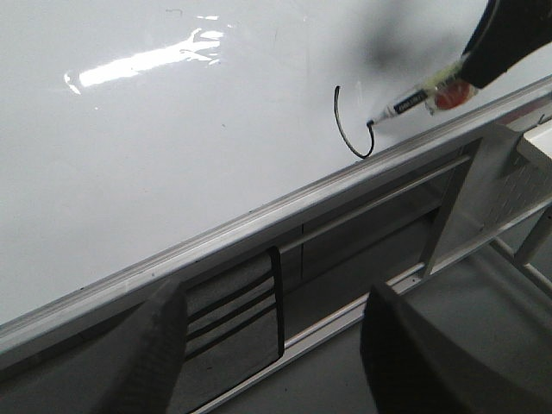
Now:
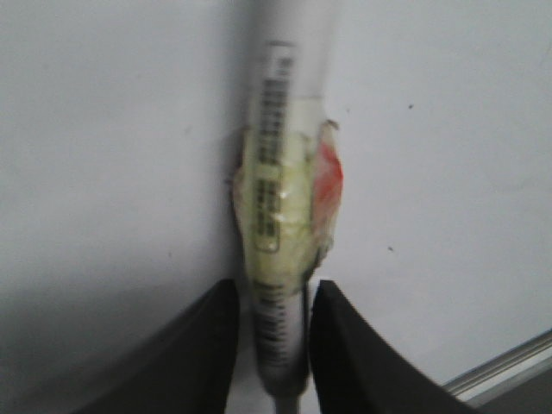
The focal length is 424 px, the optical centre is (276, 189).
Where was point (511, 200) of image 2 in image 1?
[276, 106]
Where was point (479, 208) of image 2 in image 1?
[261, 108]
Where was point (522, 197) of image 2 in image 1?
[282, 105]
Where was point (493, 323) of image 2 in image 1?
[287, 171]
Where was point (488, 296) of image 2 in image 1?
[279, 155]
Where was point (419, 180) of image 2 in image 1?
[230, 93]
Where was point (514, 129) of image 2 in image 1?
[268, 74]
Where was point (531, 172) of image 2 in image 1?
[283, 93]
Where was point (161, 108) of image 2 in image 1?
[121, 58]
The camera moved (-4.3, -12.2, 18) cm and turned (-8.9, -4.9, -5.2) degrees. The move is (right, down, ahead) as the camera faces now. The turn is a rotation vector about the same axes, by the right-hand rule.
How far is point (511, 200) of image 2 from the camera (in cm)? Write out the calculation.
Same point in image 1: (276, 106)
Lens distortion: small
Corrected for the turn = (276, 106) rotated by (8.9, 4.9, 5.2) degrees = (324, 36)
Disparity in x = 324 - 511 = -187 px
Pixels from centre = 324 - 276 = 48 px
Depth = (focal length * move right - pixels from centre * move ahead) / disparity = (424 * (-4.3) - 48 * 18) / (-187) = (-1823.2 - 864) / (-187) = -2687.2 / (-187) = 14.4 cm
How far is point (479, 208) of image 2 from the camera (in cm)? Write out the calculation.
Same point in image 1: (261, 108)
Lens distortion: small
Corrected for the turn = (261, 108) rotated by (8.9, 4.9, 5.2) degrees = (308, 38)
Disparity in x = 308 - 479 = -171 px
Pixels from centre = 308 - 276 = 32 px
Depth = (focal length * move right - pixels from centre * move ahead) / disparity = (424 * (-4.3) - 32 * 18) / (-171) = (-1823.2 - 576) / (-171) = -2399.2 / (-171) = 14.0 cm
